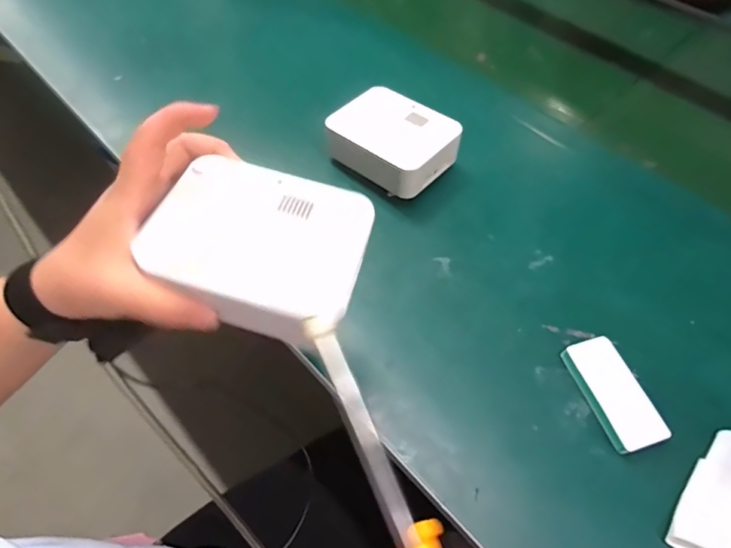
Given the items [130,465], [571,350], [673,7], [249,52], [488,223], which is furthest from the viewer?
[130,465]

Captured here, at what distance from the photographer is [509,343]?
1.391ft

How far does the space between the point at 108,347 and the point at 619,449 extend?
1.343 feet

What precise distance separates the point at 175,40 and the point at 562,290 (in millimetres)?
617

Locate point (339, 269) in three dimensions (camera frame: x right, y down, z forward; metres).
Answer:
(-0.016, -0.002, 0.280)

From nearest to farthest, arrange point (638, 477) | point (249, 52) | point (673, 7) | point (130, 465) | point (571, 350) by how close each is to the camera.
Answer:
1. point (638, 477)
2. point (571, 350)
3. point (249, 52)
4. point (673, 7)
5. point (130, 465)

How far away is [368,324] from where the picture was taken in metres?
0.43

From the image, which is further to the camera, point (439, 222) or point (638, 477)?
point (439, 222)

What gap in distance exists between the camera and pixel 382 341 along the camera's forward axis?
0.43 m

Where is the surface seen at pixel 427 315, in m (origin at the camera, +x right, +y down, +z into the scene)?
(0.058, 0.039, 0.439)

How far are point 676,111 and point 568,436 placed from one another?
79.3 centimetres

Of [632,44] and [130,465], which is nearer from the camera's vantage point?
[632,44]

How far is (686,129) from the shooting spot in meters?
0.88

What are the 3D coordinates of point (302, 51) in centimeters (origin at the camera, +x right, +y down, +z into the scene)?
(-9.6, -33.8, 70.4)

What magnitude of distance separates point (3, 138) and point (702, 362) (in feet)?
6.68

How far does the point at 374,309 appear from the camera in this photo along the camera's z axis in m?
0.44

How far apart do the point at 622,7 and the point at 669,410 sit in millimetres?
734

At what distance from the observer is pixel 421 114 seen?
51.6 centimetres

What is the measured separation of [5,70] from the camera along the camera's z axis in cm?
160.1

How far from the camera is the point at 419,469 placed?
1.200ft

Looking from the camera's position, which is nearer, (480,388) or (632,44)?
(480,388)

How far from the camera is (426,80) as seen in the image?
2.491ft

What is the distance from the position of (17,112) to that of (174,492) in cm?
148.2
